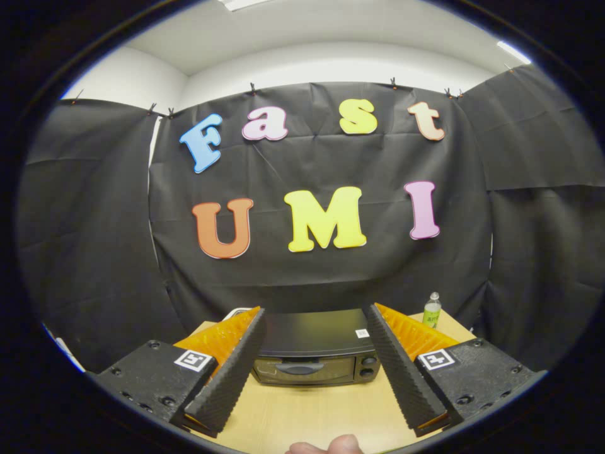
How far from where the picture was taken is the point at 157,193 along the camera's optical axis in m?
0.861

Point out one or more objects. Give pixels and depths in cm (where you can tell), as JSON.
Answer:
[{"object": "toaster oven", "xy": [316, 352], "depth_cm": 38.3}, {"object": "wooden table", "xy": [318, 410]}]

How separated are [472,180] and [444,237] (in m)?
0.411

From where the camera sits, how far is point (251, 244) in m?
0.867

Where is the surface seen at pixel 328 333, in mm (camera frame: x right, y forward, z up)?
(62, 467, -323)

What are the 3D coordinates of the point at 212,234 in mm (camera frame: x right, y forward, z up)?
(-418, 871, -37)

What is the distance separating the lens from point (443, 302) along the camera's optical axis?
0.816 m

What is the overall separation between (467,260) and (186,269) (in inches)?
56.89

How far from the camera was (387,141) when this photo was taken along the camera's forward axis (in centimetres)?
82.8

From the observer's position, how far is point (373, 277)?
83.7 centimetres

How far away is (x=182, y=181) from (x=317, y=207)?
703mm

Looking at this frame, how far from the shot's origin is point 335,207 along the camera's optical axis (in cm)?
85.5

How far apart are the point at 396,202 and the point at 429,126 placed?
55.1 centimetres

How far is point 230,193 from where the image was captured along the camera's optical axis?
87.5 centimetres

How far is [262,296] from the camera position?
0.862 m
